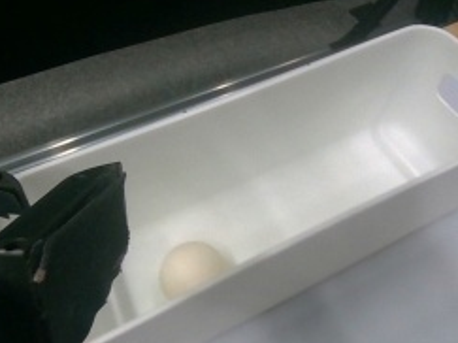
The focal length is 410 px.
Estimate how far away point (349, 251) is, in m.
0.232
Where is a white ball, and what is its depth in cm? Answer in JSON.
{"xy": [195, 262], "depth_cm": 23.3}
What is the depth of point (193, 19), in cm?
120.5
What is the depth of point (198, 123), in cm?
23.2
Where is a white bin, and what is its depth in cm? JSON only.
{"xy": [300, 168], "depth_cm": 31.1}
